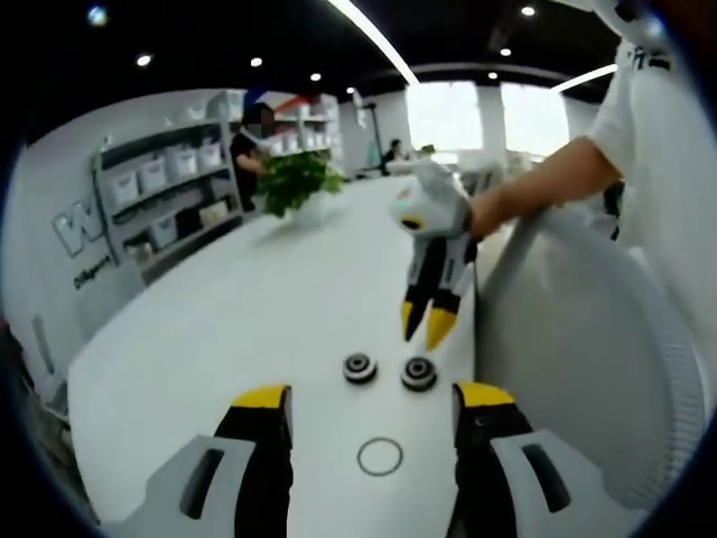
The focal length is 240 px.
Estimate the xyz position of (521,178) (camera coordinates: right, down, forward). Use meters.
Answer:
(0.217, -0.136, 0.261)

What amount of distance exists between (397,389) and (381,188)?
1.316 metres

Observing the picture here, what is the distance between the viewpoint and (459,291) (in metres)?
0.242

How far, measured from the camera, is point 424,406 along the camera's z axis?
23.2 centimetres

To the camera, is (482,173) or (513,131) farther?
(513,131)

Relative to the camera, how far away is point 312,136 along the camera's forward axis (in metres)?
3.357

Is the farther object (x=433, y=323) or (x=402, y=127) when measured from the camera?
(x=402, y=127)

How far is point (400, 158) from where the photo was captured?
4013 millimetres

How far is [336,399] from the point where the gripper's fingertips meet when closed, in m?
0.173

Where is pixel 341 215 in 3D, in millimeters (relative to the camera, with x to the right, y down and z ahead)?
(-105, -250, 969)

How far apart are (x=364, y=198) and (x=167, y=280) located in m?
1.026

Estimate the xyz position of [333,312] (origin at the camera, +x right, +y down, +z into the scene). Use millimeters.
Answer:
(-58, 63, 411)

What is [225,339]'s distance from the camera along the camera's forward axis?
38.1 centimetres

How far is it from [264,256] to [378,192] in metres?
0.841

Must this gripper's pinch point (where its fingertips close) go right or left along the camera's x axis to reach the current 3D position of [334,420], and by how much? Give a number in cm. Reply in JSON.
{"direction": "left", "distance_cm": 4.0}

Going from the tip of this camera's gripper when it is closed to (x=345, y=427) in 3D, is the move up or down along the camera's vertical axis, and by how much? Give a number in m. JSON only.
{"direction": "down", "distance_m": 0.108}

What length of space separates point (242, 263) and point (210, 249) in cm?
44.1

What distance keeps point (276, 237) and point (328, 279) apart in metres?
0.479

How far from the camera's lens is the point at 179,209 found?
1975 millimetres

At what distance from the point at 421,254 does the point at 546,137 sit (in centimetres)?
541.7

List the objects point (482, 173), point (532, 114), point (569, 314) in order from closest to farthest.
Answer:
point (569, 314) < point (482, 173) < point (532, 114)

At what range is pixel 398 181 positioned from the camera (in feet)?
5.292

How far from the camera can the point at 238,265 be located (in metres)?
0.695

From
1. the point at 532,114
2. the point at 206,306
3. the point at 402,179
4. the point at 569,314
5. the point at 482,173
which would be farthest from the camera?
the point at 532,114

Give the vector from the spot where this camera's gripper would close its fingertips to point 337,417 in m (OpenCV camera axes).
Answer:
(-0.036, 0.103, 0.120)

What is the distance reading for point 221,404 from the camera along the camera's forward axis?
0.255 m

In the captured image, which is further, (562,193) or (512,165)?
(512,165)
